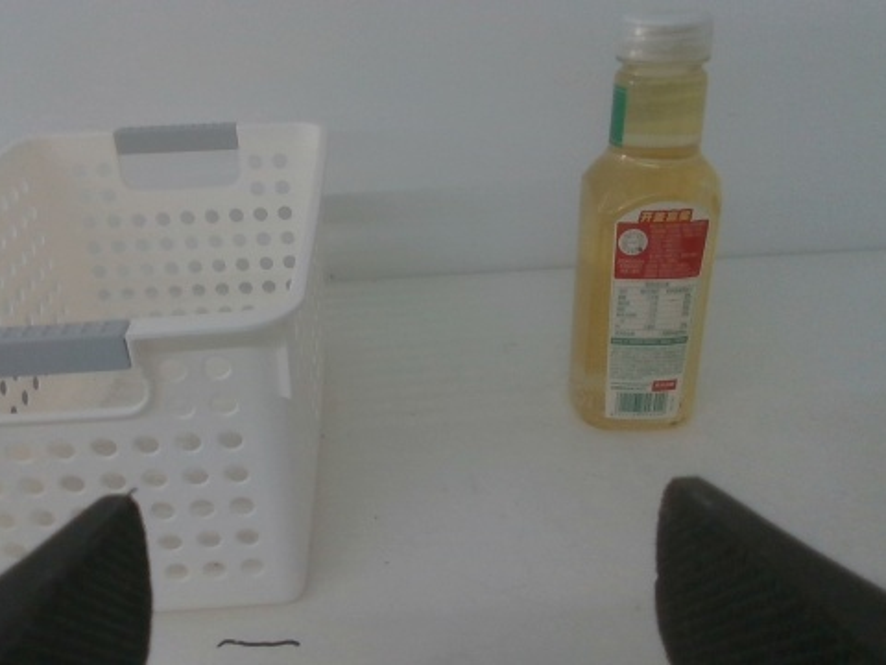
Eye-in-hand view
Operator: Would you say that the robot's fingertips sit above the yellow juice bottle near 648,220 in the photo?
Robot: no
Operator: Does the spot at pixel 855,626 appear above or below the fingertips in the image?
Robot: below
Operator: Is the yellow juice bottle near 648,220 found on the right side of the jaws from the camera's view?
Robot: yes
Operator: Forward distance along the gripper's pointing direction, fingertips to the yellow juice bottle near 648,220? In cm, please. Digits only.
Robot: 26.9
